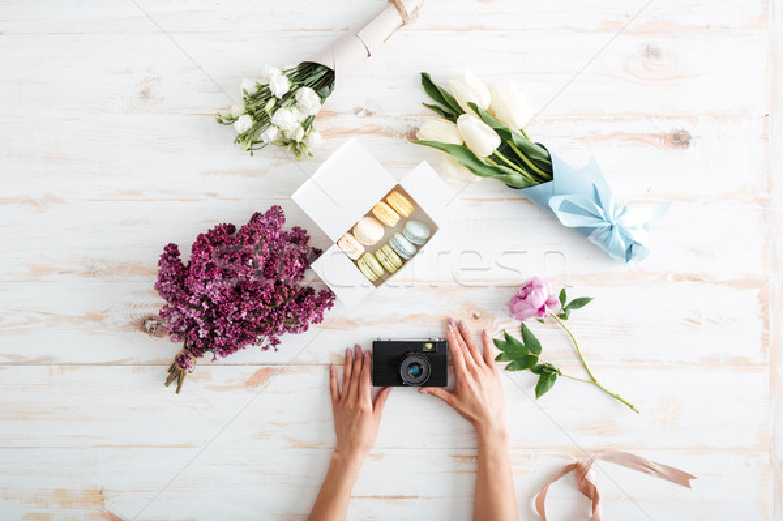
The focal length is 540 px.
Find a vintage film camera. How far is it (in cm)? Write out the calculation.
Pixel: (410, 362)
Edge pixels: (372, 362), (445, 362)
Size in pixels = 445 - 372 = 73 px
Actual size ≈ 11.9 cm
Depth = focal length × actual size / size in pixels = 540 × 11.9 / 73 = 88.0 cm
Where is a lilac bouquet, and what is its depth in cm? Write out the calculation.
Pixel: (238, 290)
Edge pixels: (167, 329), (315, 248)
Size in pixels = √((315 - 167)² + (329 - 248)²) = 169 px
Actual size ≈ 25.4 cm
Depth = focal length × actual size / size in pixels = 540 × 25.4 / 169 = 81.2 cm
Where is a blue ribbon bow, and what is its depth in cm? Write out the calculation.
Pixel: (595, 210)
Edge pixels: (548, 182), (647, 243)
Size in pixels = √((647 - 548)² + (243 - 182)²) = 116 px
Actual size ≈ 18.2 cm
Depth = focal length × actual size / size in pixels = 540 × 18.2 / 116 = 84.7 cm
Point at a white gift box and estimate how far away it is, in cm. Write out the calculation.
Pixel: (356, 201)
Edge pixels: (316, 272), (422, 162)
Size in pixels = √((422 - 316)² + (272 - 162)²) = 153 px
Actual size ≈ 22.9 cm
Depth = focal length × actual size / size in pixels = 540 × 22.9 / 153 = 80.8 cm
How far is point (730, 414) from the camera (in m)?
0.925
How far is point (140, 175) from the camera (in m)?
0.918
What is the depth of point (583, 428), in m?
0.925
